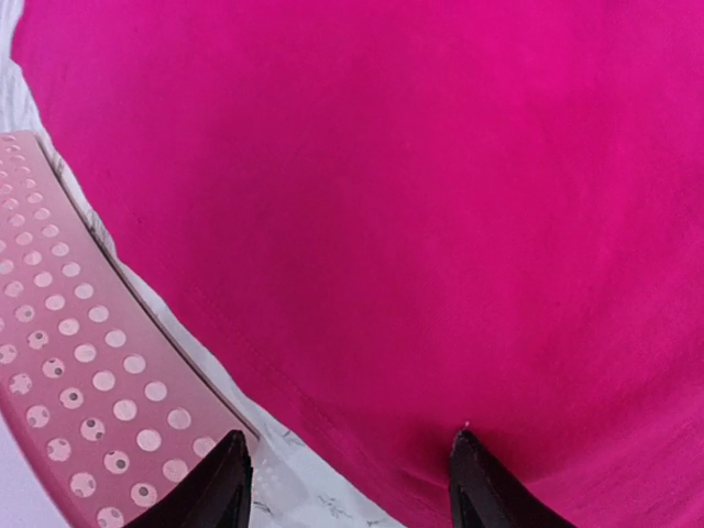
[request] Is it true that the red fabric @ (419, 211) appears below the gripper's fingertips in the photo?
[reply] No
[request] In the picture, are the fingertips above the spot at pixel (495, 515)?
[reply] Yes
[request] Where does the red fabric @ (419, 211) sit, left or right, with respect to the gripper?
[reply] Right
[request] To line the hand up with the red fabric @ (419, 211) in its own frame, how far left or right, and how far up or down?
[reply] 0.016 metres right and 0.061 metres up
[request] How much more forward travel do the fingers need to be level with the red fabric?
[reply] 0.019 metres
